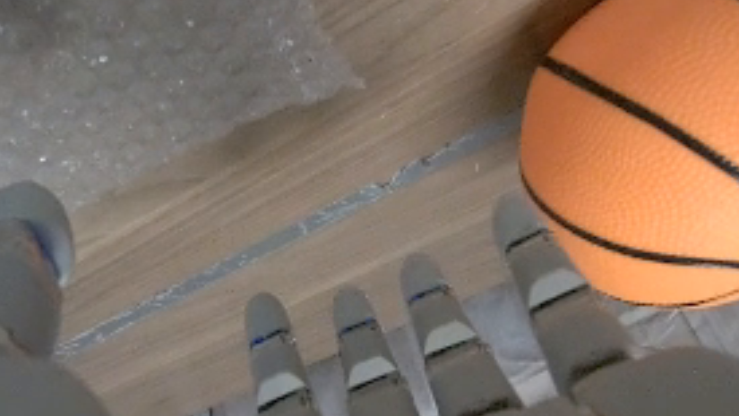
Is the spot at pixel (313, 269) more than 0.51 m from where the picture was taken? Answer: Nope.
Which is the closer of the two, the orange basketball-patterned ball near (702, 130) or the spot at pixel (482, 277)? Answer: The orange basketball-patterned ball near (702, 130).
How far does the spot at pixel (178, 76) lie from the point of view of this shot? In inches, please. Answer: 8.4 in.
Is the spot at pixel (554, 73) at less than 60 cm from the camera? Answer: Yep.
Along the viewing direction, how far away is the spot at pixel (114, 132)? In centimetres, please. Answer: 22.3 cm.
